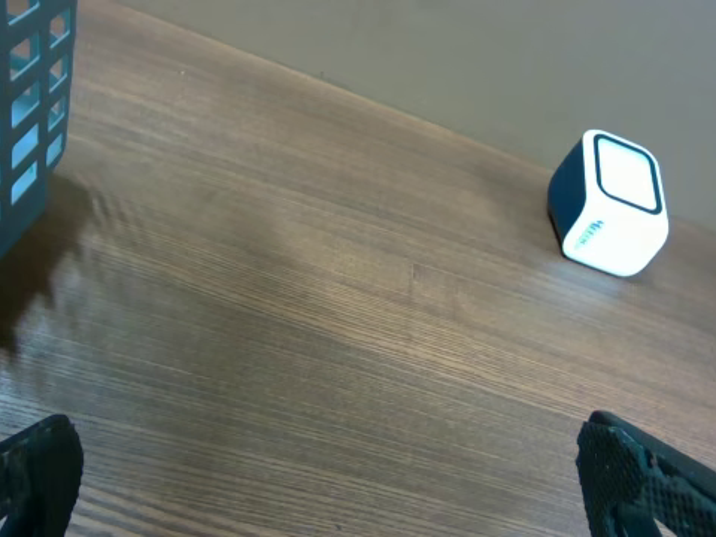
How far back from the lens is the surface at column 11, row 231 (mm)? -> 251
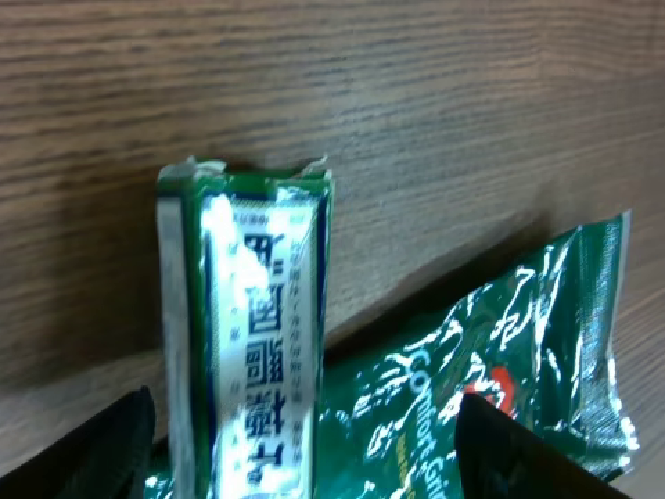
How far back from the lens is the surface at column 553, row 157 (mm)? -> 181
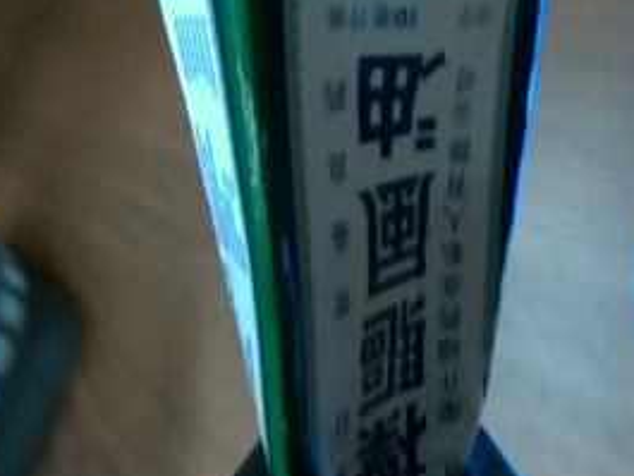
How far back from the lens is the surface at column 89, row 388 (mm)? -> 518
